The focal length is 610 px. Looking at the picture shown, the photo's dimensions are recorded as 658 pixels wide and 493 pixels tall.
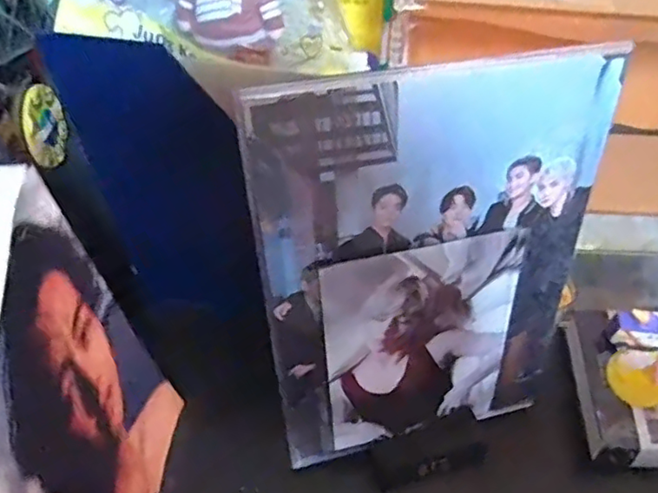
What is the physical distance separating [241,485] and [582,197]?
1.898 feet

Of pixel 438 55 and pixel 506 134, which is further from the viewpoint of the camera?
pixel 438 55

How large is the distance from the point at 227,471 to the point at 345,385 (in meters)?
0.381

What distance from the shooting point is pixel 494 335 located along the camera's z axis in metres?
0.494

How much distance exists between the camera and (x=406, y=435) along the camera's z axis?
0.534 meters

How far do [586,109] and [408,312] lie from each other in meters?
0.184

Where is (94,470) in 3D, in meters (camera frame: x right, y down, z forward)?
(-0.158, 0.154, 0.409)

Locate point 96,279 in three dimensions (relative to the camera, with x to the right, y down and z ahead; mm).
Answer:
(-164, 26, 447)

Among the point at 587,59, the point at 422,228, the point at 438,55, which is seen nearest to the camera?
the point at 587,59

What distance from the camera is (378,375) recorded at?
0.483 metres

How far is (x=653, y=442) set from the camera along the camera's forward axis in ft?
1.734

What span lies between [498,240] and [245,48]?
219 mm

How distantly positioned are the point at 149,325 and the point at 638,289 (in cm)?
55.9

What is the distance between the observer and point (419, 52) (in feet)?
1.566

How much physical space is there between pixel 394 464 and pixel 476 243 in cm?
23.5

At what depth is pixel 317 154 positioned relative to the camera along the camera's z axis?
0.365m

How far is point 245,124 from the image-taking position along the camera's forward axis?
1.130 ft

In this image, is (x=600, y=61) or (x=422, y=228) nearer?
(x=600, y=61)

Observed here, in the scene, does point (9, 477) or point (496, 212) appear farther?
point (496, 212)

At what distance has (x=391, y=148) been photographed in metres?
0.376

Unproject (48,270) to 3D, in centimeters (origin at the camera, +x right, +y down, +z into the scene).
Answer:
(-16.9, 1.7, 38.4)

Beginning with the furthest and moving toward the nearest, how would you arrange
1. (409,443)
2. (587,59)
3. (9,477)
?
(409,443)
(587,59)
(9,477)

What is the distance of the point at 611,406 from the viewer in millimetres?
550
